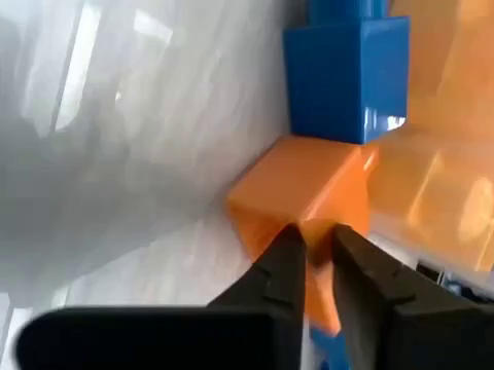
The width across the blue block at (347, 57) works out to four centimetres.
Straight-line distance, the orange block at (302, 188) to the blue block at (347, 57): four centimetres.
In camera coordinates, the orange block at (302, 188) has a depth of ten centimetres.
